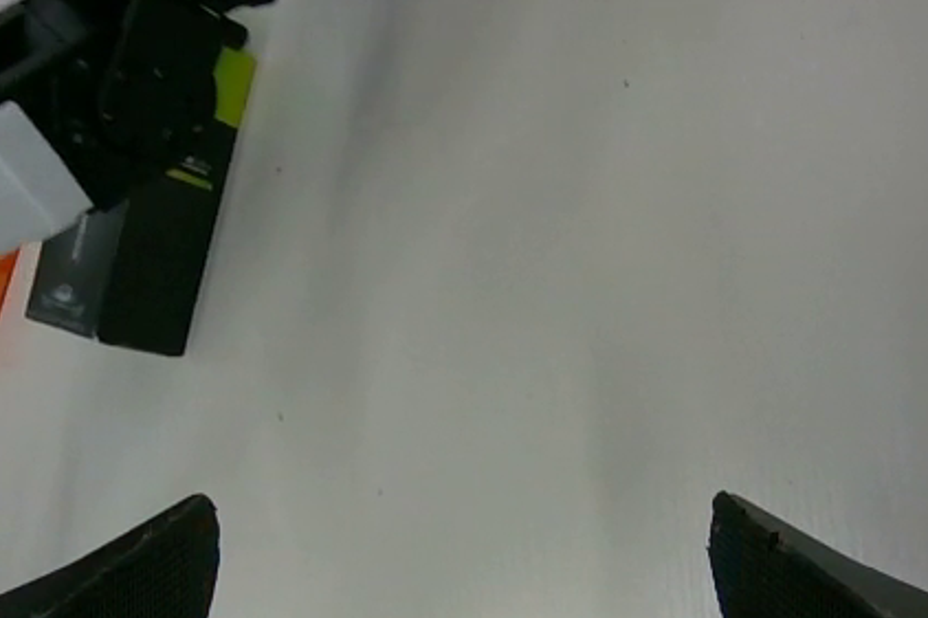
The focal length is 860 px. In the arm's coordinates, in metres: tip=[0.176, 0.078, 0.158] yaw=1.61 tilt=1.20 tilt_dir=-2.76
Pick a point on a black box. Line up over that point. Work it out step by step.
Black box: pixel (117, 280)
Where the gripper would land: (783, 539)
Offset right in the image: about -0.328 m
Offset up in the image: about 0.146 m
Image right, in the arm's axes = (cos(yaw), sin(yaw)) = (cos(1.61), sin(1.61)) = (-0.039, 0.999)
Image up, in the arm's axes = (-sin(yaw), cos(yaw)) = (-0.999, -0.039)
Move = offset right * image right + offset up * image up = -0.328 * (-0.039, 0.999) + 0.146 * (-0.999, -0.039) = (-0.133, -0.333) m
New position = tip + move = (0.176, 0.078) + (-0.133, -0.333) = (0.043, -0.255) m
Distance to move = sqrt((-0.133)^2 + (-0.333)^2) = 0.359 m
Lined up already (within 0.02 m)? 0.359 >= 0.02, so no
